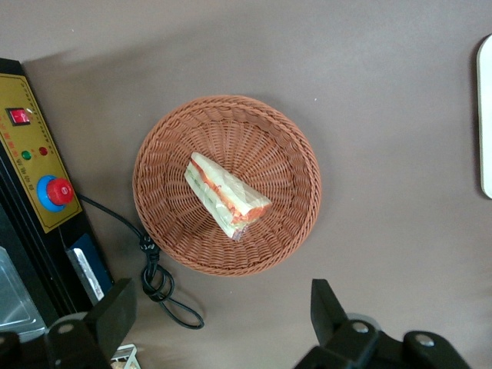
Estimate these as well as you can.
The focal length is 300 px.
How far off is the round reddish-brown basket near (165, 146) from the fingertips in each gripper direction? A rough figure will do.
left: 12 cm; up: 7 cm; forward: 32 cm

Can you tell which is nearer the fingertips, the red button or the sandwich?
the sandwich

